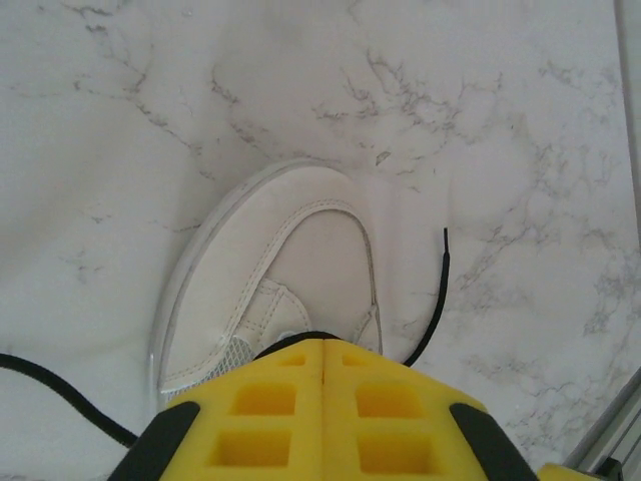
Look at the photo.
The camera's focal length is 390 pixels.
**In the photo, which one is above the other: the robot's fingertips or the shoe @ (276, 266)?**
the shoe @ (276, 266)

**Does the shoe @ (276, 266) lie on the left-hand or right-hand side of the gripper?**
left

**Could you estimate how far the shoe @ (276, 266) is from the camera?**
143 mm

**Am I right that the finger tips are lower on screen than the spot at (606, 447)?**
no

